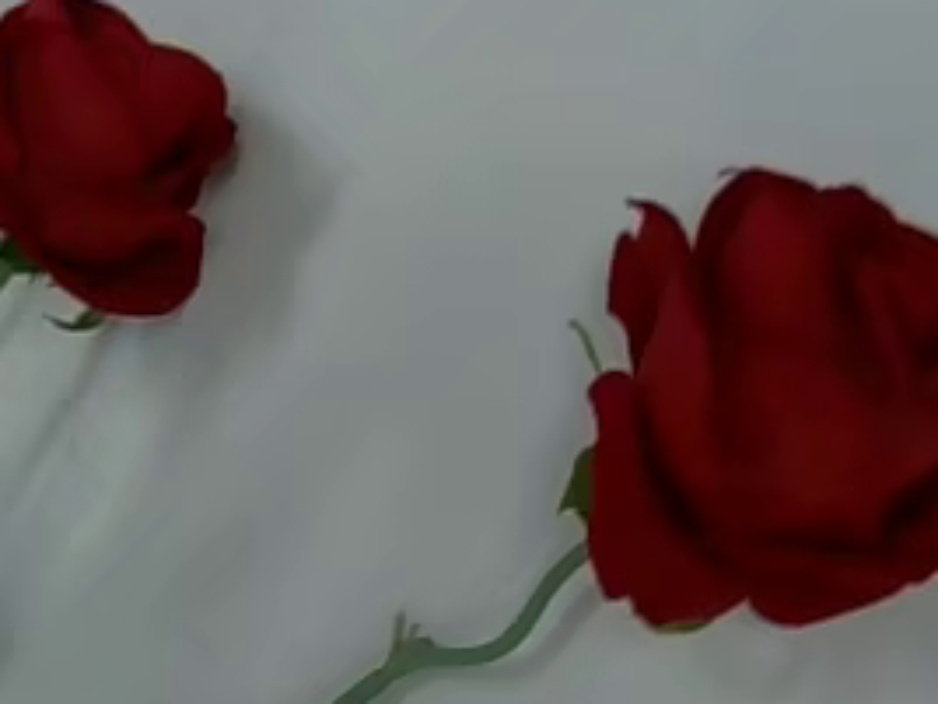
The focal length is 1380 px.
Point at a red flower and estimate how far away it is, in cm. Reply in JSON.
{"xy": [103, 155], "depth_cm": 33.2}
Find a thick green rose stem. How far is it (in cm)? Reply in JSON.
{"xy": [404, 656], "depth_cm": 33.5}
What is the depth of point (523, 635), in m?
0.314
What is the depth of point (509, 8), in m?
0.337
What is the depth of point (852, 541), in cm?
25.1
